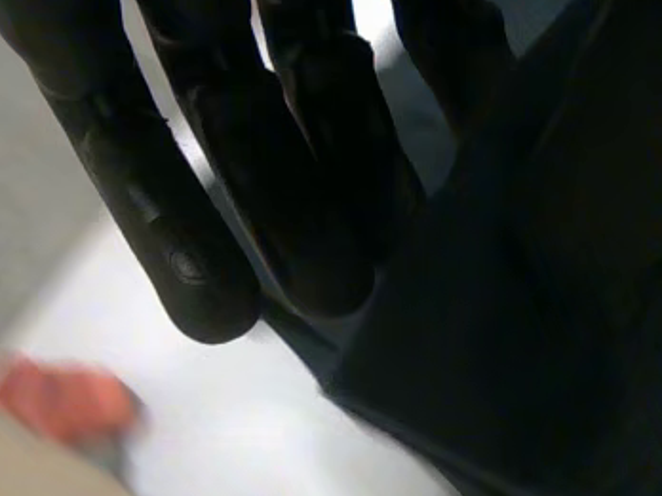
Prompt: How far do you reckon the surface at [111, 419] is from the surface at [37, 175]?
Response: 366 millimetres

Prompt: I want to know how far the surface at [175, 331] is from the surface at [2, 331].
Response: 317 millimetres

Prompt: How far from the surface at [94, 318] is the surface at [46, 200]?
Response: 182 millimetres

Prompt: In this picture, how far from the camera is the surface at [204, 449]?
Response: 378 millimetres

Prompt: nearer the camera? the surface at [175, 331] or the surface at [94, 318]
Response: The surface at [175, 331]

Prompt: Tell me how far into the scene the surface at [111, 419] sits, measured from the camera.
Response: 422 millimetres

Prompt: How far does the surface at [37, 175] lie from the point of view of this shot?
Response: 718 millimetres

